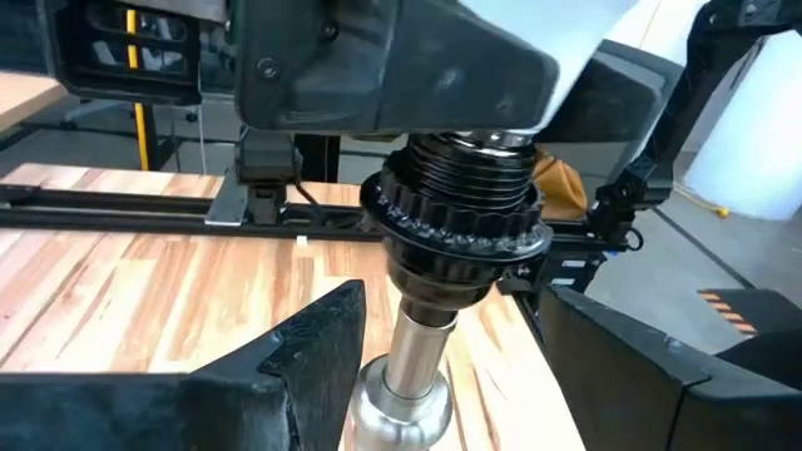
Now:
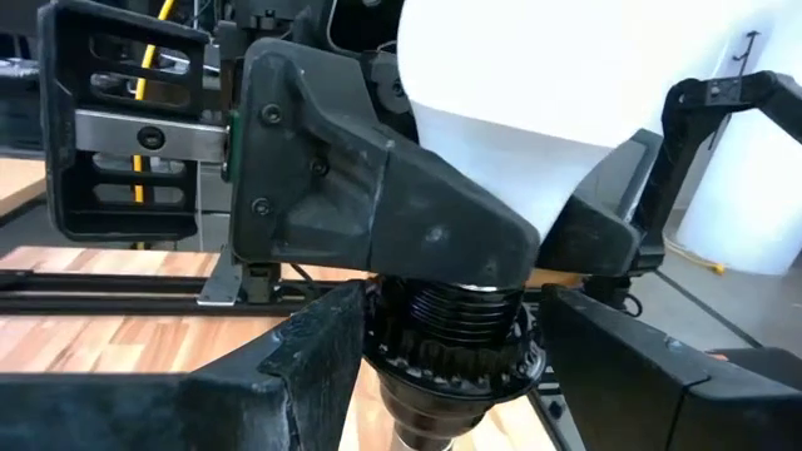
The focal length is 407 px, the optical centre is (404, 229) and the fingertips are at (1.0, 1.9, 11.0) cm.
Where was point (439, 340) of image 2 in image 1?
[449, 204]
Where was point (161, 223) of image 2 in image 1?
[162, 87]
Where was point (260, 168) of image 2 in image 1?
[265, 23]
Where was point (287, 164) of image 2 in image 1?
[294, 18]
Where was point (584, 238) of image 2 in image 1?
[603, 104]
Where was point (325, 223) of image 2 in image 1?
[333, 85]
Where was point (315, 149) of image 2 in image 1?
[323, 7]
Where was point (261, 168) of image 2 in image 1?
[267, 23]
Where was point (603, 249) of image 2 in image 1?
[622, 114]
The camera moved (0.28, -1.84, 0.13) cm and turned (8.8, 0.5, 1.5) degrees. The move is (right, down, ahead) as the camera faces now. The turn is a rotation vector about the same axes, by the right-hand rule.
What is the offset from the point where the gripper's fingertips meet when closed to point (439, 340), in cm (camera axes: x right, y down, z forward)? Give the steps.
Match in image 1: (449, 204)
Lens distortion: small
Corrected for the turn = (449, 204) rotated by (-8.8, -0.5, -1.5) degrees = (446, 266)
Parallax in y = 266 - 340 = -74 px
Pixels from centre = 266 - 229 = 37 px
Depth = (focal length * move down - pixels from centre * move ahead) / parallax = (407 * (-1.84) - 37 * 0.13) / (-74) = (-748.88 - 4.81) / (-74) = -753.69 / (-74) = 10.2 cm
Right of the camera = (x - centre x) * depth / focal length = (439 - 404) * 10.2 / 407 = 0.9 cm
Down from the camera = (y - centre y) * depth / focal length = (340 - 229) * 10.2 / 407 = 2.8 cm
From the fingertips = (right, down, depth) - fingertips = (0.9, 2.8, 10.2) - (1.0, 1.9, 11.0) = (-0.1, 0.9, -0.8) cm
If I closed now, would that point be between the fingertips? yes
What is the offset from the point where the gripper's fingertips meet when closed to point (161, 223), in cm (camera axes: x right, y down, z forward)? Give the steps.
Match in image 1: (162, 87)
Lens distortion: small
Corrected for the turn = (162, 87) rotated by (-8.8, -0.5, -1.5) degrees = (164, 160)
Parallax in y = 160 - 223 = -63 px
Pixels from centre = 160 - 229 = -69 px
Depth = (focal length * move down - pixels from centre * move ahead) / parallax = (407 * (-1.84) - (-69) * 0.13) / (-63) = (-748.88 - (-8.97)) / (-63) = -739.91 / (-63) = 11.7 cm
Right of the camera = (x - centre x) * depth / focal length = (161 - 404) * 11.7 / 407 = -7.0 cm
Down from the camera = (y - centre y) * depth / focal length = (223 - 229) * 11.7 / 407 = -0.2 cm
From the fingertips = (right, down, depth) - fingertips = (-7.0, -0.2, 11.7) - (1.0, 1.9, 11.0) = (-8.0, -2.1, 0.7) cm
If I closed now, would that point be between the fingertips? no
